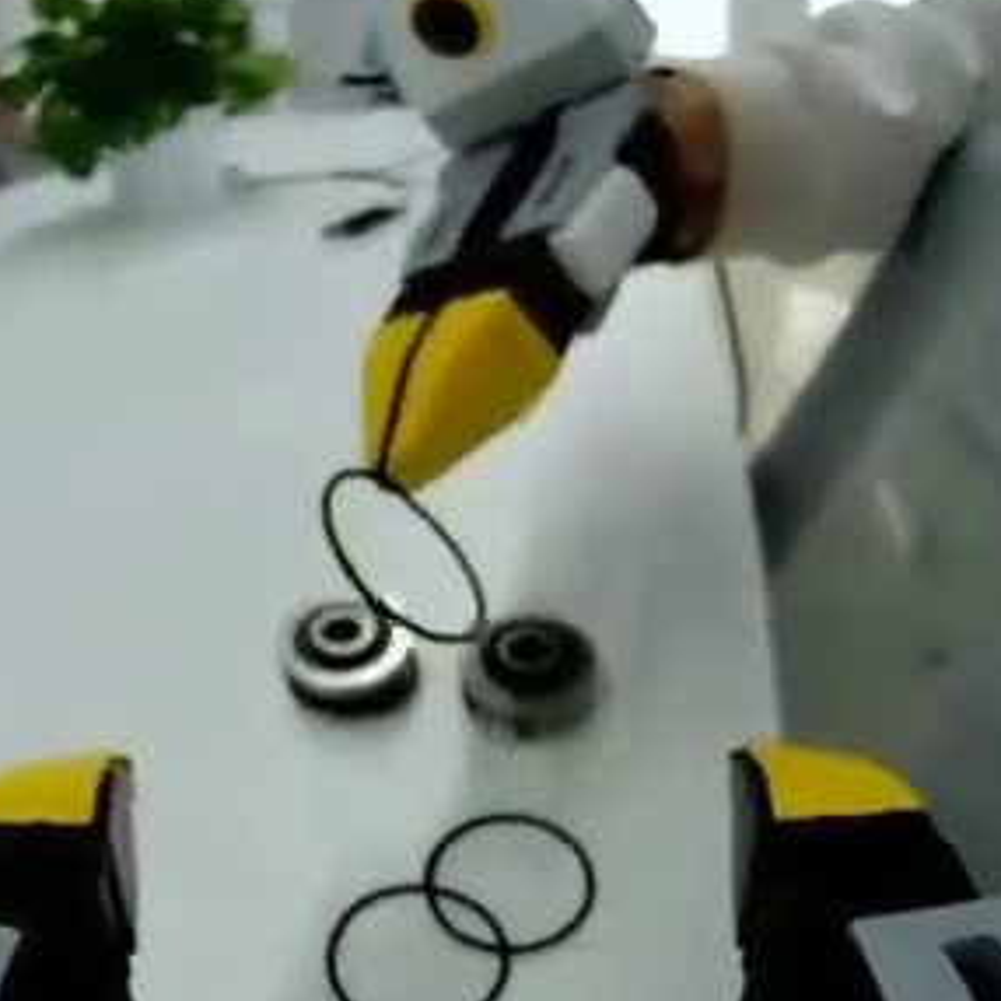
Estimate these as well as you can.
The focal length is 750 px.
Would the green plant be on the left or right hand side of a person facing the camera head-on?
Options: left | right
right
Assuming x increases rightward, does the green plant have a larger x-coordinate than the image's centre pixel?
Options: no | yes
no
